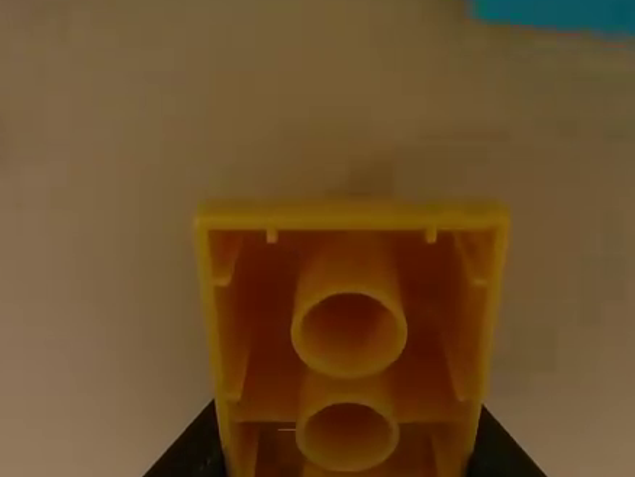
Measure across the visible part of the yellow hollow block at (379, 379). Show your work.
Real span ≈ 3.4 cm
Edge pixels: (215, 379), (486, 379)
Apparent span = 486 − 215 = 271 px
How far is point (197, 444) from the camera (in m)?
0.072
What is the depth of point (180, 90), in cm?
8.3
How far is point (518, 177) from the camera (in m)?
0.090
